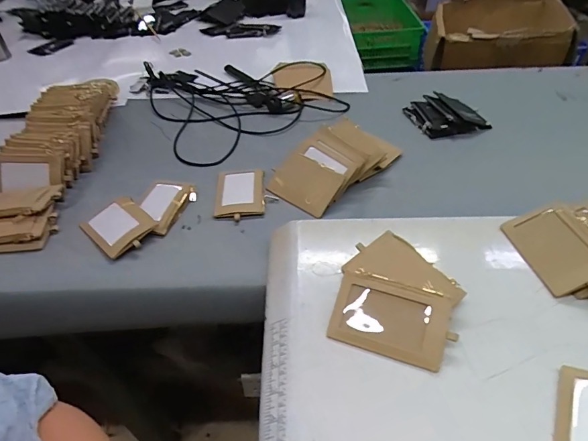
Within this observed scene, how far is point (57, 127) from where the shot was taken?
0.644 m

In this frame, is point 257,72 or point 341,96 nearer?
point 341,96

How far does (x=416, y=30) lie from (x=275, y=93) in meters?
1.624

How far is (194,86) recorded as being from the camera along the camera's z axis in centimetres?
87.4

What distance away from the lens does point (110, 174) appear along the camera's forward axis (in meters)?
0.677

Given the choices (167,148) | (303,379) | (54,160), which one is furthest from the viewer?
(167,148)

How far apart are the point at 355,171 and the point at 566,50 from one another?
1.103 meters

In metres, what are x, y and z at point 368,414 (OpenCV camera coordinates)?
(0.066, 0.172, 0.353)

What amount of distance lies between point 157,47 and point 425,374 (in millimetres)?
1093

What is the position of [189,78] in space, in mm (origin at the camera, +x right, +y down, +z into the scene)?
(-235, -318, 895)

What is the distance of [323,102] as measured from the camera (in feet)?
2.706

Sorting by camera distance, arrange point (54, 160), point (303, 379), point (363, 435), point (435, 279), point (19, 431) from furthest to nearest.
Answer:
point (54, 160) → point (435, 279) → point (303, 379) → point (363, 435) → point (19, 431)

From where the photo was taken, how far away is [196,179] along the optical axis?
66.9 cm

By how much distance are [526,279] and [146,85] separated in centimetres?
79.7

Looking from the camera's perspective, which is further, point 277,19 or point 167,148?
point 277,19

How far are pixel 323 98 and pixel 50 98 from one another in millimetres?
515

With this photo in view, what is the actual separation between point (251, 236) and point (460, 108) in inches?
19.49

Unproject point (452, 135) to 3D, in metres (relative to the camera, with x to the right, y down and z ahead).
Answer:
(0.288, -0.154, 0.725)

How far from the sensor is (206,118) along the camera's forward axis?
31.36 inches

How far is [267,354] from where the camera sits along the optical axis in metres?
0.413

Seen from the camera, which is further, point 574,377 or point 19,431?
point 574,377

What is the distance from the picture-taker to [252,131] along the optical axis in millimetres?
761

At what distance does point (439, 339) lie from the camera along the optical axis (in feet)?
1.259
